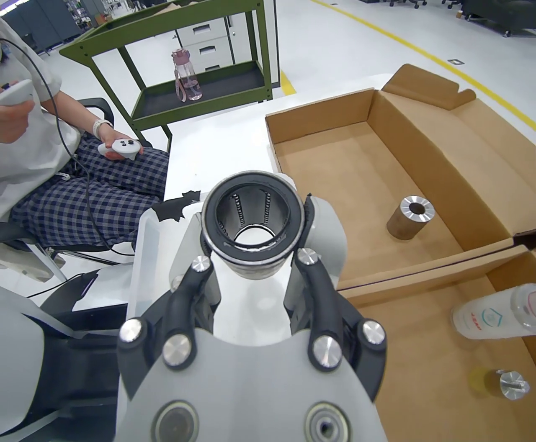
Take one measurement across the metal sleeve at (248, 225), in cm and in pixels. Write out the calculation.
Actual span: about 5.4 cm
Edge pixels: (219, 256), (289, 183)
Span in the image = sqrt((289 - 219)^2 + (256 - 183)^2) = 101 px
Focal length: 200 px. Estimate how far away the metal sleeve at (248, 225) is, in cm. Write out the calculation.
Distance = focal length * actual span / span in the image = 200 * 5.4 / 101 = 10.7 cm
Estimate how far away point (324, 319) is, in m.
0.066
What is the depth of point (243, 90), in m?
0.942
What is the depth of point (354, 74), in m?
1.713
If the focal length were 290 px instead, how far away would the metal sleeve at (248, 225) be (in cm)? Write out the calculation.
Distance = focal length * actual span / span in the image = 290 * 5.4 / 101 = 15.5 cm
